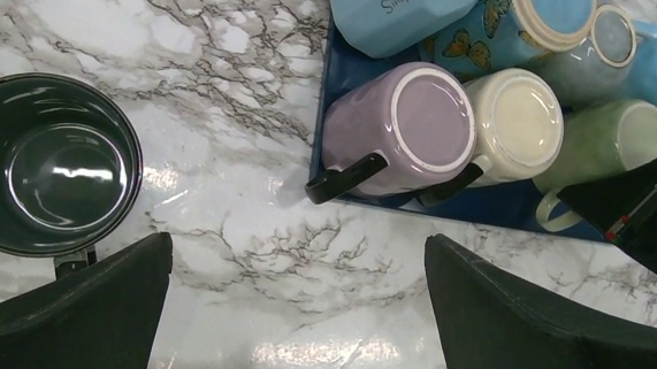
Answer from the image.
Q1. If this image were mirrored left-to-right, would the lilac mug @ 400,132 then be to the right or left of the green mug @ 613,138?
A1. Right.

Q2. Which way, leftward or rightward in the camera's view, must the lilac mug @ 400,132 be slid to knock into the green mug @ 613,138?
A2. Rightward.

